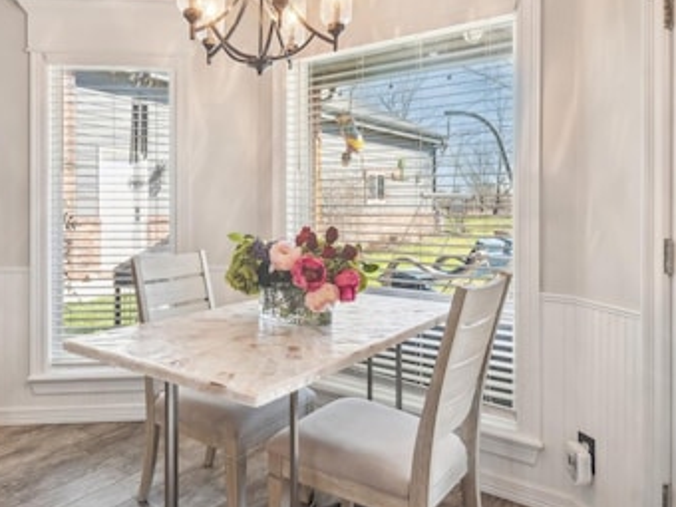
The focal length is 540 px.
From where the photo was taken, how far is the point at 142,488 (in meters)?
2.17

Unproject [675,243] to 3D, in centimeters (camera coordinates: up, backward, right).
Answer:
(4, -183, 100)

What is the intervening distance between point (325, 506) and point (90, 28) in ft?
8.58

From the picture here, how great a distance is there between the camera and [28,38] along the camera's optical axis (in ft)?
8.72

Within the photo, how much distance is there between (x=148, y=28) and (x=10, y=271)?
1538 mm

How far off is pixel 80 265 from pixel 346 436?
1.96 metres

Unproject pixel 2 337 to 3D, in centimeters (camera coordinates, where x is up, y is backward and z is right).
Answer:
(-46, -278, -184)

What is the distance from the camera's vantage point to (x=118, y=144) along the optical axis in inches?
114

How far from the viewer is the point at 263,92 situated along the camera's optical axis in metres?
3.05

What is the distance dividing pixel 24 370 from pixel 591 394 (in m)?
2.70

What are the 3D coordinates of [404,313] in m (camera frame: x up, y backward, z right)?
(-0.21, -2.12, 0.23)

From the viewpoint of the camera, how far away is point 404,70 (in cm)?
264

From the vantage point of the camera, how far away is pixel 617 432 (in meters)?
2.10

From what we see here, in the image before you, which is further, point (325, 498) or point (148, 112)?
point (148, 112)

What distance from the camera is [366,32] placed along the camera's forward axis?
104 inches

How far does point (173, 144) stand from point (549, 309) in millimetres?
2047

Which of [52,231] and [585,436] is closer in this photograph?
[585,436]

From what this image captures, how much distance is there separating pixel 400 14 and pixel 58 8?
1.82 meters

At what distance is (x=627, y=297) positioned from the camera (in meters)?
2.03

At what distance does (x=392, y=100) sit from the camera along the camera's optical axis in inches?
106
